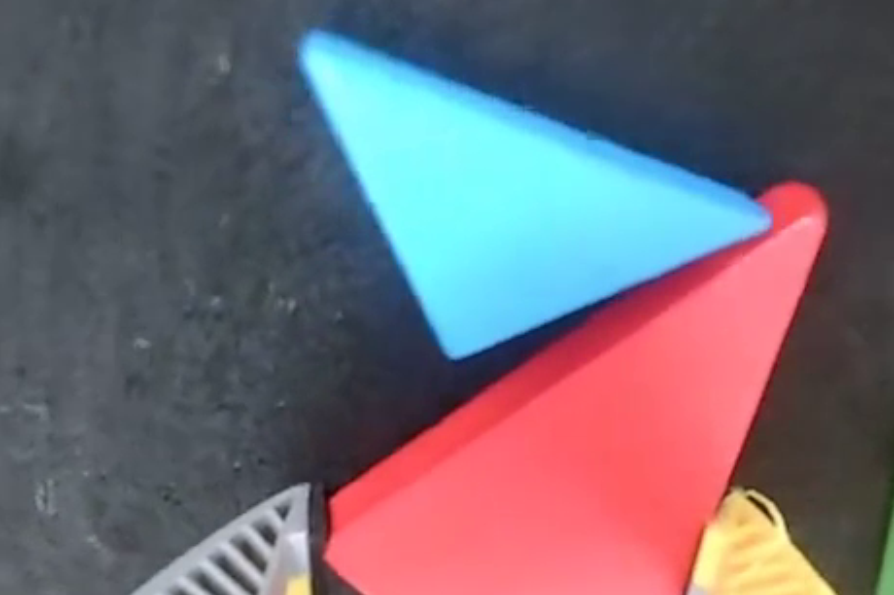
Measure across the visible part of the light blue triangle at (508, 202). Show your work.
Real size: about 2.5 cm
Opposite edges: (449, 357), (541, 118)
Size in the image = sqrt((541 - 449)^2 + (357 - 118)^2) = 256 px
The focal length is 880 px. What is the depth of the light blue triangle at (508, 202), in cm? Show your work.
Depth = focal length * real size / size in the image = 880 * 2.5 / 256 = 8.6 cm
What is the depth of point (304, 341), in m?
0.096
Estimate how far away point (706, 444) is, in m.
0.097
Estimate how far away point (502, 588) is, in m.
0.109
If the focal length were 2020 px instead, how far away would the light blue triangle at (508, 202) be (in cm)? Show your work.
Depth = focal length * real size / size in the image = 2020 * 2.5 / 256 = 19.7 cm
